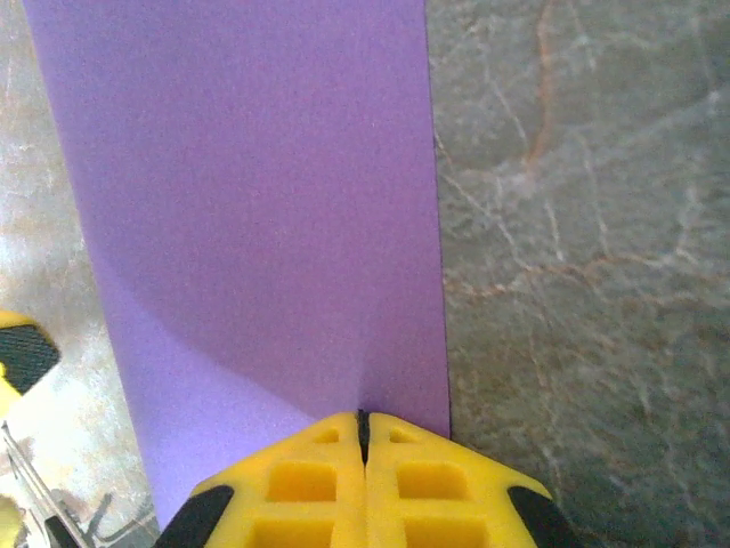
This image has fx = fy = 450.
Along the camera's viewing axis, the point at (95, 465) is 0.275 m out.
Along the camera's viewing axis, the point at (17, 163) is 0.229 m out.
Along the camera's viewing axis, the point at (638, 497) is 0.061 m out.
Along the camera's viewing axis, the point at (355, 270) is 0.085 m out.
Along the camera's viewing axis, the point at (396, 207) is 0.076 m out.
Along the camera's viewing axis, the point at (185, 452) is 0.155 m out.
